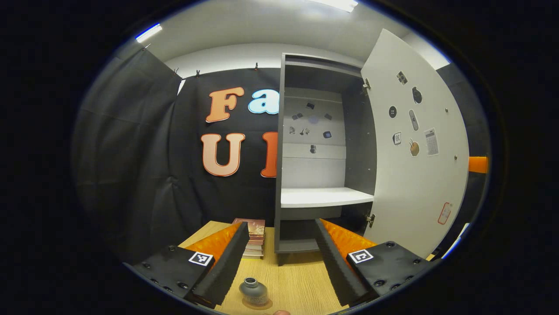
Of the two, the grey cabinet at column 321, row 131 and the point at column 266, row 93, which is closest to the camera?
grey cabinet at column 321, row 131
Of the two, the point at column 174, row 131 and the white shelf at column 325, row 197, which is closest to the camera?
white shelf at column 325, row 197
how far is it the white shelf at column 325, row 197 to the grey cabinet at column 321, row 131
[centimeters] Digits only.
19.5
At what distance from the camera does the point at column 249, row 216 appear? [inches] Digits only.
15.5
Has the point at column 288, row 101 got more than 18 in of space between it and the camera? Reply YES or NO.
NO
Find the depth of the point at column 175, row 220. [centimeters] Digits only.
40.2
